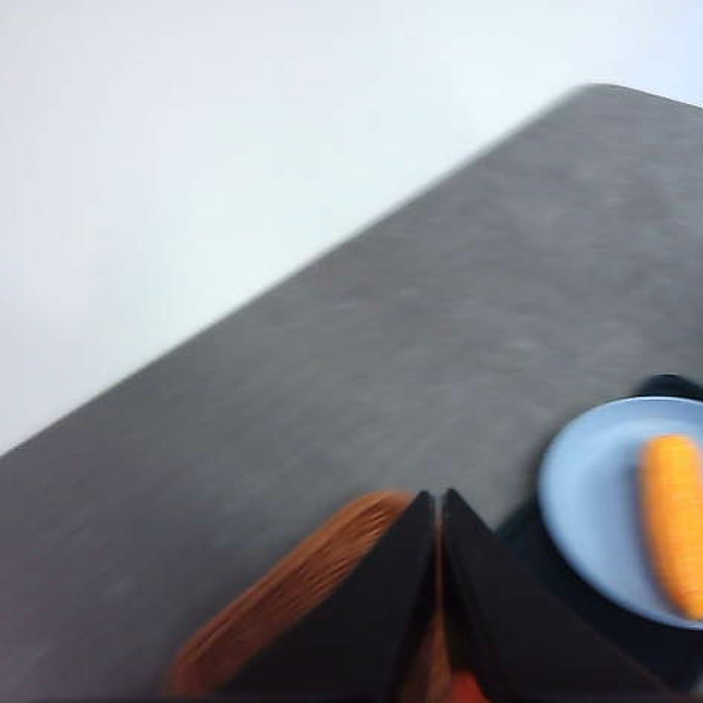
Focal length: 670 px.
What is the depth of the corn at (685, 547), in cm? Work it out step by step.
Physical size ≈ 14.6 cm
Edge pixels: (663, 435), (700, 619)
Apparent size = √((700 - 663)² + (619 - 435)²) = 188 px
Distance = focal length · physical size / apparent size = 670 · 14.6 / 188 = 52.0 cm
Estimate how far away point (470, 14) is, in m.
0.862
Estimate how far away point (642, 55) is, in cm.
123.5
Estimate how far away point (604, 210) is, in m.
0.864
